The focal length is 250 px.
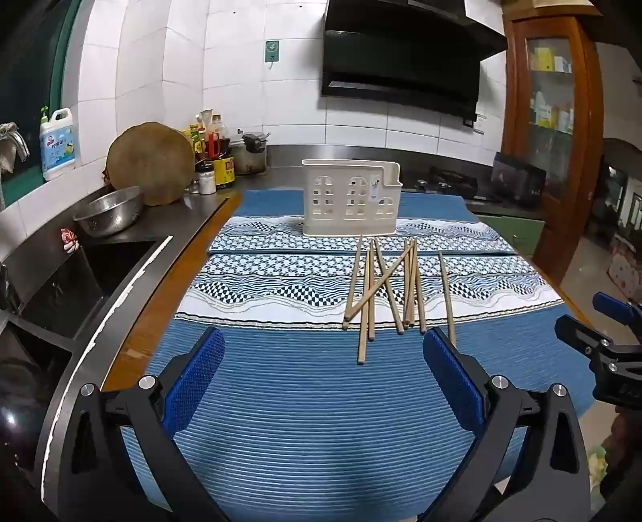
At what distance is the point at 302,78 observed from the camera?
1004 millimetres

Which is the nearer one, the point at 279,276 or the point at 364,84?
the point at 279,276

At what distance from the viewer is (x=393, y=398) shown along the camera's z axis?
21.0cm

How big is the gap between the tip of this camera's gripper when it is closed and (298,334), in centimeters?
16.3

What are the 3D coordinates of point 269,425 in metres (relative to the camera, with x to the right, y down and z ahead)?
(-0.050, 0.149, 0.184)

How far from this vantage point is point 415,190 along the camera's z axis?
3.079ft

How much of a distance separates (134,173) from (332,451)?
0.950 metres

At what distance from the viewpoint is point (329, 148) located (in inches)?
47.17

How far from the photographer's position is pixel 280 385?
0.730 feet

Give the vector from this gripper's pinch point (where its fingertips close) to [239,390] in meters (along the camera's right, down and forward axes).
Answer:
(-0.084, 0.096, 0.081)

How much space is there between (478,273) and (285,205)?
1.565 ft

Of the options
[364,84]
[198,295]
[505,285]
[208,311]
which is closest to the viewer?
[208,311]

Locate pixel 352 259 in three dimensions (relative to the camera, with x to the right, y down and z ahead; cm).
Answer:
(4.9, 0.1, 42.1)

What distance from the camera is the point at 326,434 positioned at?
17.9 cm

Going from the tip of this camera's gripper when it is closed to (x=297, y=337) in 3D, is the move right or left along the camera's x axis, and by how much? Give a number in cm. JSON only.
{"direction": "left", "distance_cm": 3.1}

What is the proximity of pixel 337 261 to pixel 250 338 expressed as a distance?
203 millimetres

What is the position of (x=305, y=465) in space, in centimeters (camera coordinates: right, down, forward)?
(-1.5, 17.1, 15.2)

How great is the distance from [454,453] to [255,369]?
21.8cm

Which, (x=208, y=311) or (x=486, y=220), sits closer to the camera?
(x=208, y=311)

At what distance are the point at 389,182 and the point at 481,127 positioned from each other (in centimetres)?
126.7

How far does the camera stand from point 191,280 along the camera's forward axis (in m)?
0.360

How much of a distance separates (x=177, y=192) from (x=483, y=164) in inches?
66.32

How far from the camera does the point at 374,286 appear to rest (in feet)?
1.117

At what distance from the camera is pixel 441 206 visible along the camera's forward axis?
657 mm

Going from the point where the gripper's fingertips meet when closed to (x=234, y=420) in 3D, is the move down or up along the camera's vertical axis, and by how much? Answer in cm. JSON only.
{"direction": "down", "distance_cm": 11.4}

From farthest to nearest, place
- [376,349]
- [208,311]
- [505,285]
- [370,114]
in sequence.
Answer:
[370,114] > [505,285] > [208,311] > [376,349]

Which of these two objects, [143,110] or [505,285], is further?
[143,110]
